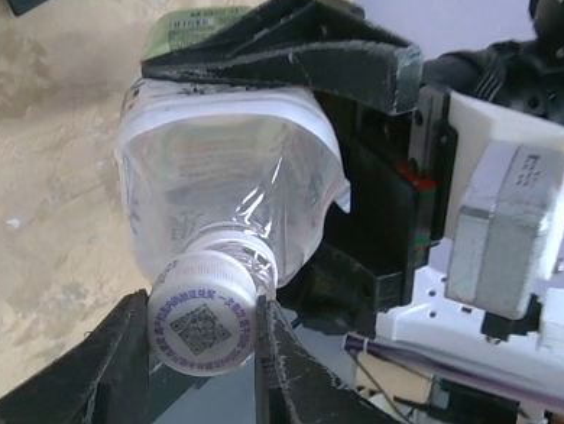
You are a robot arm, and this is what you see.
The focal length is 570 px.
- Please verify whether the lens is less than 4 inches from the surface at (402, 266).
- no
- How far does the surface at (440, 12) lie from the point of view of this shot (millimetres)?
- about 689 millimetres
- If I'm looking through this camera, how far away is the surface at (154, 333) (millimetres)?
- about 135 millimetres
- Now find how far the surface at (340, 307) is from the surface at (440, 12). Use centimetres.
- about 39.9 centimetres
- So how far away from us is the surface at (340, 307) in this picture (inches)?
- about 19.7 inches
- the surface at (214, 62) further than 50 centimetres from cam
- no
